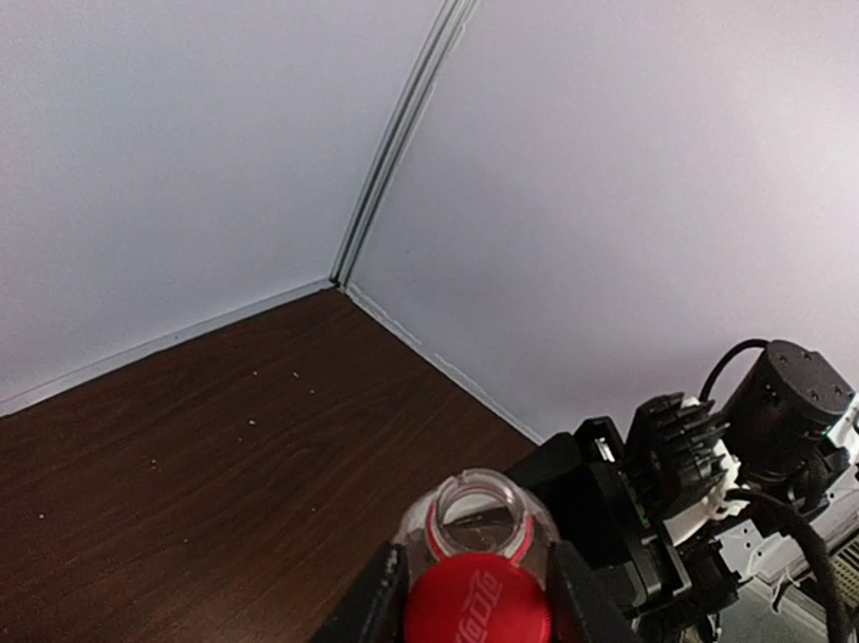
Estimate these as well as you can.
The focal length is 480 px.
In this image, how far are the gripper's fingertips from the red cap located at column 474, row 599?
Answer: I'd put it at 0.01 m.
